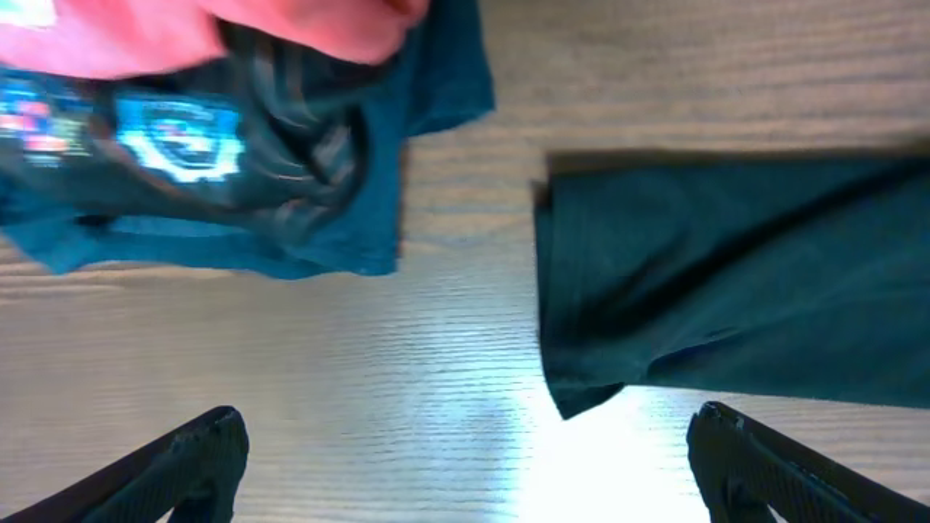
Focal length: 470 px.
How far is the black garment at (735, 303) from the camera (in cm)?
27.0
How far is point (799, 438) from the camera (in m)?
0.278
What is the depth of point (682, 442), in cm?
28.5
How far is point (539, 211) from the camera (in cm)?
27.0
